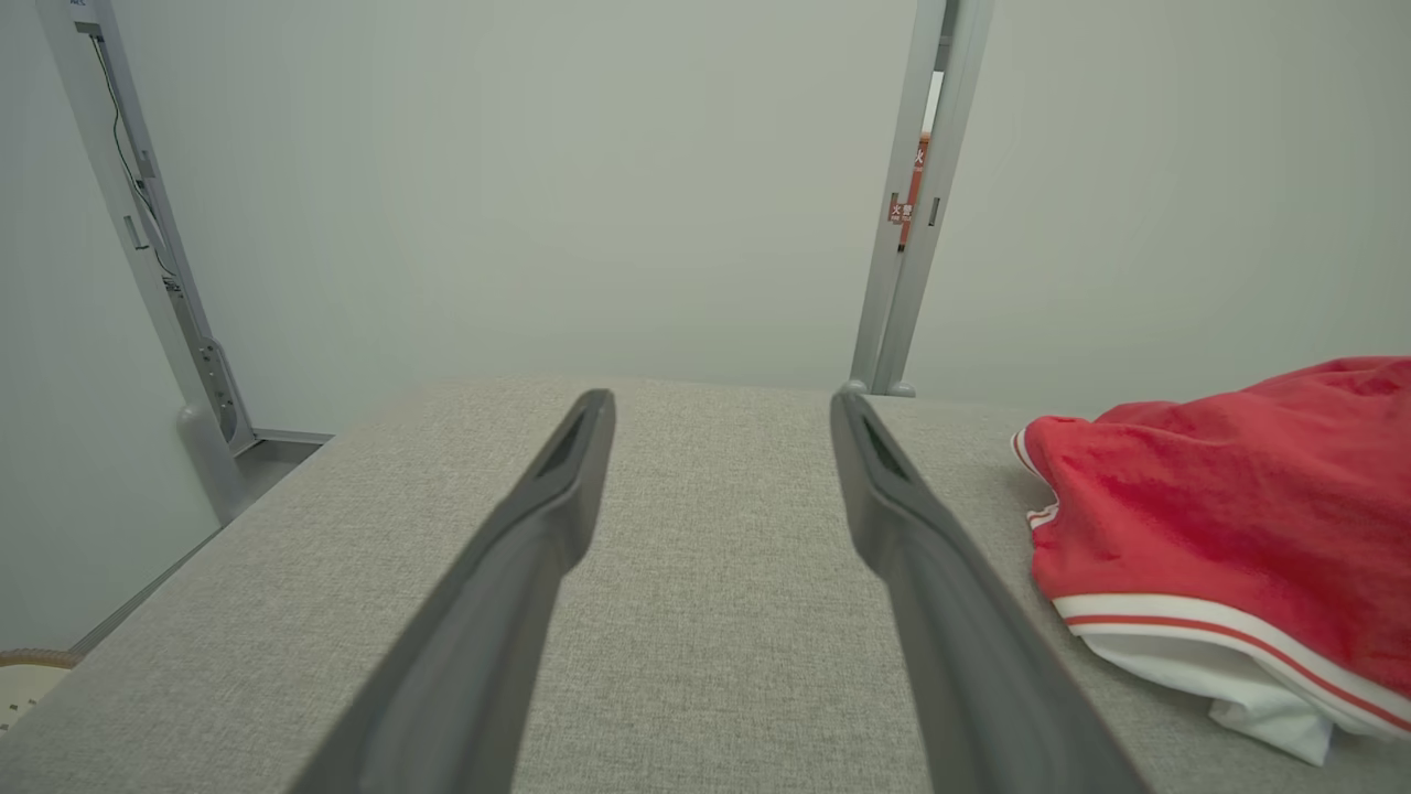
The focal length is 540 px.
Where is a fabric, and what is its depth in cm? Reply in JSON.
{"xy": [1221, 536], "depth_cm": 22.9}
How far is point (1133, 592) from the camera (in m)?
0.226
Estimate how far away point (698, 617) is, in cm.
25.0
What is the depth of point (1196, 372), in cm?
74.4
